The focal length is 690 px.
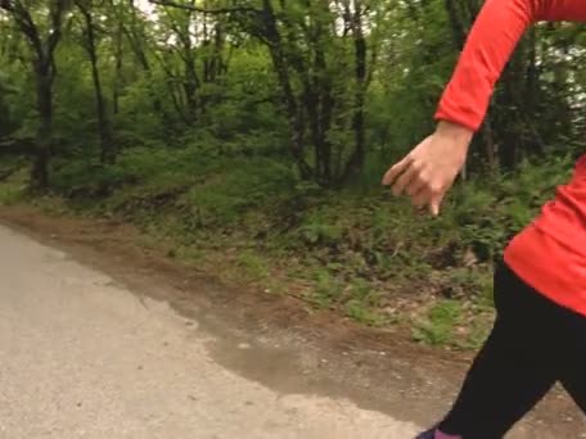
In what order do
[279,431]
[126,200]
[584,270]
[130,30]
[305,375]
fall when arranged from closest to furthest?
1. [584,270]
2. [279,431]
3. [305,375]
4. [126,200]
5. [130,30]

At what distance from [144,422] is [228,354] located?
1241 millimetres

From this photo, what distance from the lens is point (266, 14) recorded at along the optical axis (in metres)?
9.62

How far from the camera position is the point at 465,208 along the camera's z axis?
6998mm

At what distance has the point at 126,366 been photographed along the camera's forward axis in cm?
434

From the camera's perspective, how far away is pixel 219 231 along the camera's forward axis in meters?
10.0

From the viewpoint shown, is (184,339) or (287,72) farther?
(287,72)

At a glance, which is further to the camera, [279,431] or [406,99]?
[406,99]

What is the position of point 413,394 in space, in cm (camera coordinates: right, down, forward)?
(71, 103, 405)

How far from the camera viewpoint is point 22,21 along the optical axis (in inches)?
701

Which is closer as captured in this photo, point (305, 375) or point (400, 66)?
point (305, 375)

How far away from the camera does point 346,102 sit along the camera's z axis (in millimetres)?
9541

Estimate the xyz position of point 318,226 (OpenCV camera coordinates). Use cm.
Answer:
(30, 8, 814)

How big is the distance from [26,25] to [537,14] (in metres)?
18.6

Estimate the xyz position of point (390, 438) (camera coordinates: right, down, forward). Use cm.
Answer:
(49, 110, 346)

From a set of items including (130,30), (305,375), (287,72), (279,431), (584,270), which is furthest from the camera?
(130,30)

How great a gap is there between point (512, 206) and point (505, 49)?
5.73 m

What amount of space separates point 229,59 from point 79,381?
11.4 metres

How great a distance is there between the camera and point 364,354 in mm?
4760

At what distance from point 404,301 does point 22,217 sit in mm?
10128

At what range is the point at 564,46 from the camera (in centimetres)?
820

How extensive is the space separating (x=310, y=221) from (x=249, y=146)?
12.5 feet

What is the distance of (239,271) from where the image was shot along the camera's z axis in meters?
7.72
